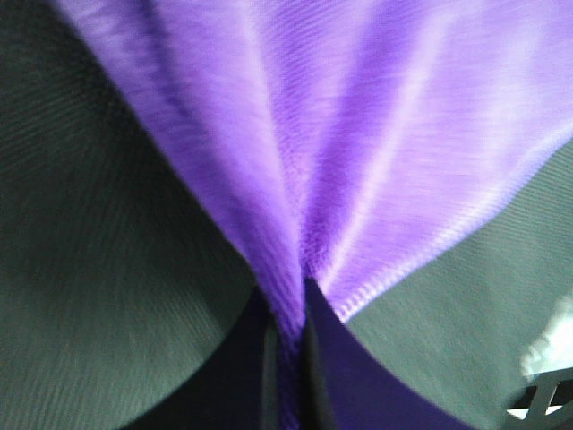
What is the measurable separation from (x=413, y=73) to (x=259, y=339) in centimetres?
9.4

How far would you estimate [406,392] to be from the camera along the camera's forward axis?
68 millimetres

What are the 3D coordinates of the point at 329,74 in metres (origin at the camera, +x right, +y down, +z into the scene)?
(0.012, -0.033, 0.122)

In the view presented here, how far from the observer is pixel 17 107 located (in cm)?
9.0

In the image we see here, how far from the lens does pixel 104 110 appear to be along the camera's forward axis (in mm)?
98

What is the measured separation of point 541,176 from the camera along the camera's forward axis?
0.180 metres

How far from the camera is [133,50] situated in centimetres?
9.7

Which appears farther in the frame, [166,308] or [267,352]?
[166,308]

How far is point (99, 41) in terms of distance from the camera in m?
0.094

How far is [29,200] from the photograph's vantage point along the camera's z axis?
9.7cm

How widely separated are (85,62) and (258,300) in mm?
64

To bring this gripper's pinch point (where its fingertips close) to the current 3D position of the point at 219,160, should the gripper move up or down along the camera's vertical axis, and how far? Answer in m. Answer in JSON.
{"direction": "up", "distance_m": 0.040}

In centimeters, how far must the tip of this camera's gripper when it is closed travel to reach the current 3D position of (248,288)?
1.6

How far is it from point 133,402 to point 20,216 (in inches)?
2.47

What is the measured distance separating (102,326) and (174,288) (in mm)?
19

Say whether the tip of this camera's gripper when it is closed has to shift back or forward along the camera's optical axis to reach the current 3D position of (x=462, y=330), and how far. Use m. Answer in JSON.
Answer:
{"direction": "forward", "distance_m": 0.065}

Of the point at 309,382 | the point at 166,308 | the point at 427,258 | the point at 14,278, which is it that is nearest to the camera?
the point at 309,382

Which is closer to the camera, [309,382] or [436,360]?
[309,382]

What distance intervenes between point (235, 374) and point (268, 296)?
3.1cm

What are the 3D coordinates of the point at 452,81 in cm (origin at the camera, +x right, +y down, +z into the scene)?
(5.5, -3.7, 14.5)

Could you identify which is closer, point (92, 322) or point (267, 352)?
point (267, 352)

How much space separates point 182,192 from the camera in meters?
0.112

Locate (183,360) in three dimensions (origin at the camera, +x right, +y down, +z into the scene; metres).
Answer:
(-0.030, 0.048, 0.129)

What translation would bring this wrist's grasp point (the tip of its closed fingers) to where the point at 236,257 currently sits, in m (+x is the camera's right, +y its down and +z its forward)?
(-0.014, -0.014, 0.005)

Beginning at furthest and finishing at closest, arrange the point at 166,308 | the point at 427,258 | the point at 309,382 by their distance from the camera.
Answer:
the point at 427,258, the point at 166,308, the point at 309,382

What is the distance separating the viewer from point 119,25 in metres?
0.094

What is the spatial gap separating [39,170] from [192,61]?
0.041 metres
